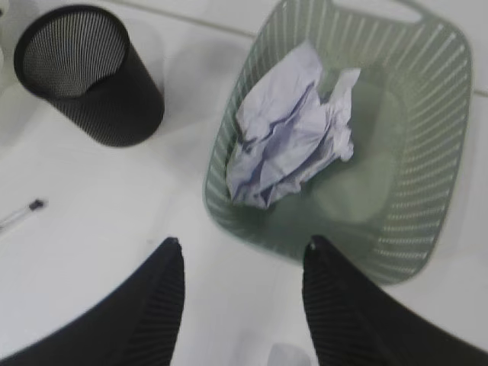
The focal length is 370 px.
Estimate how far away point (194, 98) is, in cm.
36.6
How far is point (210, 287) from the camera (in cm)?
31.2
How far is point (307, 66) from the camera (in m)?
0.278
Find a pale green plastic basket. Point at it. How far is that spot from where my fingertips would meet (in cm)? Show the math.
Where the fingertips would meet: pixel (241, 246), depth ≈ 12.1 cm
Pale green plastic basket: pixel (426, 152), depth ≈ 29.9 cm
Forward = object depth - fingertip depth = 29.9 - 12.1 = 17.8 cm
Right of the fingertips ≈ 14.5 cm
Down from the fingertips ≈ -3.8 cm
Straight-line distance = √(forward² + right² + down²) = √(17.8² + 14.5² + (-3.8)²) = 23.3 cm
